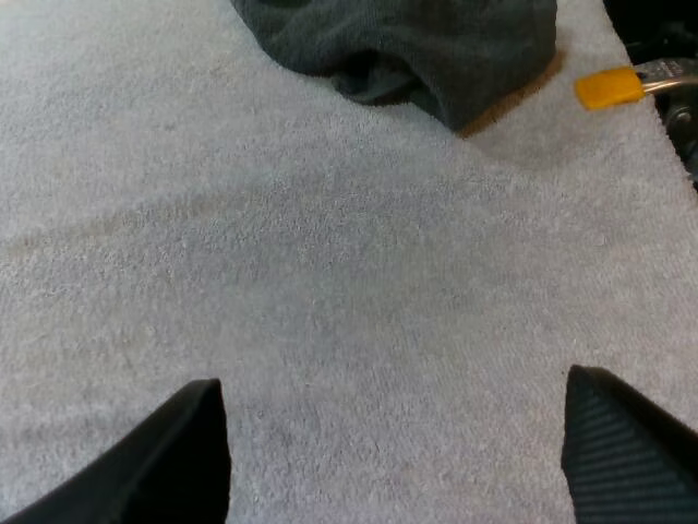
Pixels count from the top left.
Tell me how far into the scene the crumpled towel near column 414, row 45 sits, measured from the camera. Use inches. 14.9
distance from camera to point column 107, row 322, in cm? 35.7
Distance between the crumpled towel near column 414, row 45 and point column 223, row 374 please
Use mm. 212
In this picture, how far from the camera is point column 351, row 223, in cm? 37.0
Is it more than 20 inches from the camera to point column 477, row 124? No.
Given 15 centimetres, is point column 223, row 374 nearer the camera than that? No.
